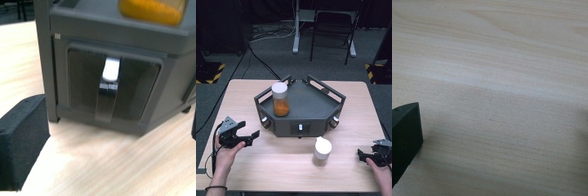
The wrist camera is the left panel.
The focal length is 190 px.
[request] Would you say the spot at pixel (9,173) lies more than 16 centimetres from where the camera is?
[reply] no
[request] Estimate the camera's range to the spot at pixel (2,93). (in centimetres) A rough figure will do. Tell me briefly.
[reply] The camera is separated from the spot at pixel (2,93) by 27 centimetres.
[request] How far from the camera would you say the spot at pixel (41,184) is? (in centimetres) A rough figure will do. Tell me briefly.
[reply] Relative to the camera, the spot at pixel (41,184) sits at a depth of 17 centimetres.
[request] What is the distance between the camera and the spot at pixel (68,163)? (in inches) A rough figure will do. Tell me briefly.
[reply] Along the camera's viewing axis, the spot at pixel (68,163) is 7 inches out.
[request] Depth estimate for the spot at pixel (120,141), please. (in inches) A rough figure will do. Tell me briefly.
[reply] The distance between the lens and the spot at pixel (120,141) is 8 inches.
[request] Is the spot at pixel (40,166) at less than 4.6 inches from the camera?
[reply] no
